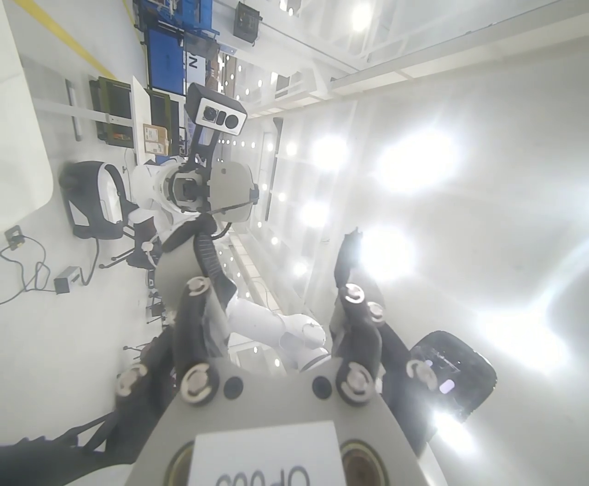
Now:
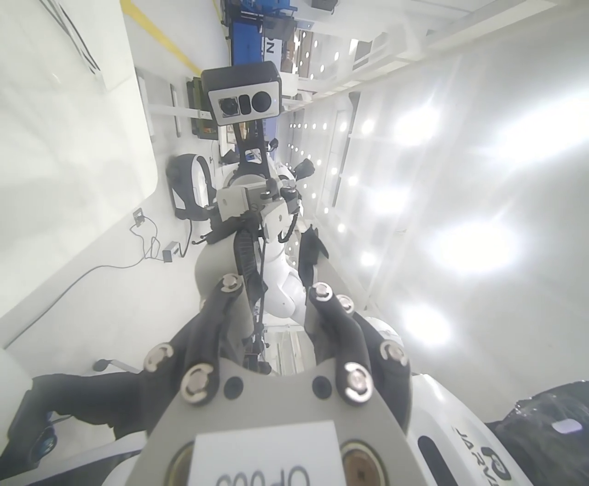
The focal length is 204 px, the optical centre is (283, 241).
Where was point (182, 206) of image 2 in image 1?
[84, 222]
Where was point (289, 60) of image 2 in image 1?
[214, 78]
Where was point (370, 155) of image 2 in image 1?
[294, 174]
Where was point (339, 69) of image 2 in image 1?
[263, 95]
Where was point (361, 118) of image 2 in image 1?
[285, 141]
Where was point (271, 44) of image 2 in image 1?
[194, 59]
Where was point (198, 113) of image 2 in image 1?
[106, 117]
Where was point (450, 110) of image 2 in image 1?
[351, 142]
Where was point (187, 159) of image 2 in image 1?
[90, 167]
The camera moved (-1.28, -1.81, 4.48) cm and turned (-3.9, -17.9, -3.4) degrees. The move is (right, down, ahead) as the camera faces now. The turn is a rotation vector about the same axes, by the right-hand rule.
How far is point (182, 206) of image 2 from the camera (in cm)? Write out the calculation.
In image 1: (84, 222)
Lens distortion: small
With the camera's turn undone = (84, 222) rotated by (3.9, 17.9, 3.4) degrees = (182, 205)
Disparity in y = 205 - 206 = -1 px, too small to triangulate
Depth ≈ 222.1 cm
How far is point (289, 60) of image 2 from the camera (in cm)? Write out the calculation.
In image 1: (214, 78)
Lens distortion: small
With the camera's turn undone = (214, 78) rotated by (3.9, 17.9, 3.4) degrees = (288, 61)
Disparity in x = 288 - 289 = -1 px, too small to triangulate
Depth ≈ 597.5 cm
